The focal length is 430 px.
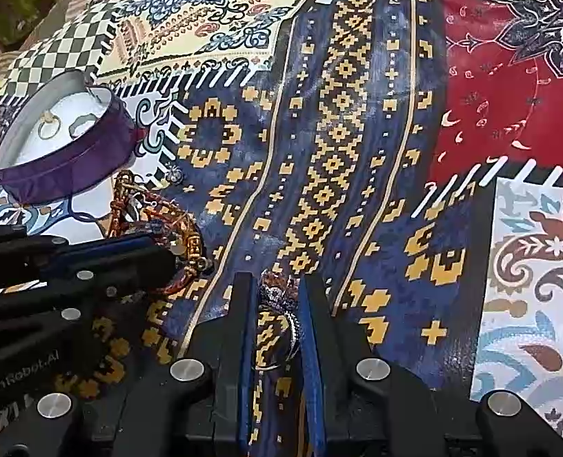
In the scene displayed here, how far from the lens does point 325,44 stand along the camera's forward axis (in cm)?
21.9

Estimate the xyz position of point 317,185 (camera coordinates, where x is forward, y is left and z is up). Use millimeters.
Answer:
(199, -17, 20)

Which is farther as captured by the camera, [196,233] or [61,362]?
[196,233]

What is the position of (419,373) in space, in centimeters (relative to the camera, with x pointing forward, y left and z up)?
(9.6, -3.3, -3.6)

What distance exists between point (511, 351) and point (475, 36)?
0.556 feet

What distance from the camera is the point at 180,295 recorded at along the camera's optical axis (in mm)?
184

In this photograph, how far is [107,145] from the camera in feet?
0.768

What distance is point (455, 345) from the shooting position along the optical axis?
95 millimetres

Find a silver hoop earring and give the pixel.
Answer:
(283, 341)

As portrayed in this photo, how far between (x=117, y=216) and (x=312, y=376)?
16.7 cm

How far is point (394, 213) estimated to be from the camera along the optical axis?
155mm

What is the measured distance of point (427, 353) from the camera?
0.098 meters

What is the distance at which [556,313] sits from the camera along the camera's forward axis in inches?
3.31

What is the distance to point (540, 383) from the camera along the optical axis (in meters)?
0.079

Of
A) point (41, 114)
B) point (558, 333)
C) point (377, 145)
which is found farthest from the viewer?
point (41, 114)

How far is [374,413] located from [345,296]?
64 millimetres

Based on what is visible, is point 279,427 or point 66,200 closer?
point 279,427

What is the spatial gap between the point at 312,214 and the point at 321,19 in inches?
4.61

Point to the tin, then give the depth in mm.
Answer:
(63, 167), 227 mm
